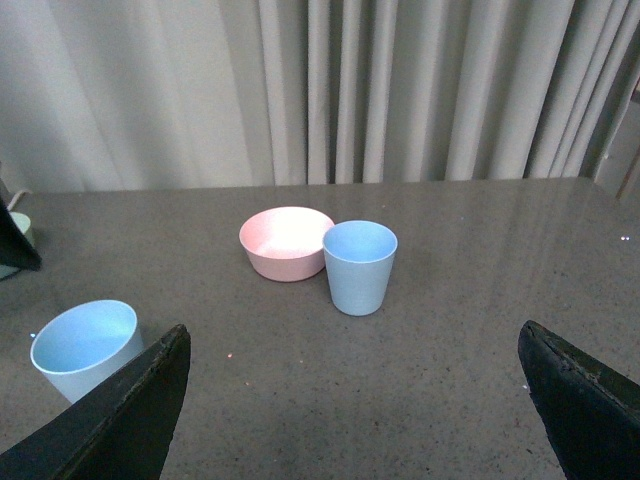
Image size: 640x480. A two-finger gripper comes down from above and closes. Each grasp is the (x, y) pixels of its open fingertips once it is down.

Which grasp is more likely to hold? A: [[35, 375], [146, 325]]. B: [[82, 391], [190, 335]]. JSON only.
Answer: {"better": "A", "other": "finger_hits_object"}

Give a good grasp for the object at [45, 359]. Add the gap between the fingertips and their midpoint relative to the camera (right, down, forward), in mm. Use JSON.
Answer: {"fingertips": [[36, 385], [149, 330]], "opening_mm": 90, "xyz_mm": [-189, 94, 334]}

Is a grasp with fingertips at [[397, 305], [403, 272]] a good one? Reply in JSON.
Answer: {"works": false, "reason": "slips"}

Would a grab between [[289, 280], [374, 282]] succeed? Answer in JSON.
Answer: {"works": false, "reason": "finger_hits_object"}

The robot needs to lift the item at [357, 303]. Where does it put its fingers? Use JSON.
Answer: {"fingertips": [[316, 280], [402, 281]]}

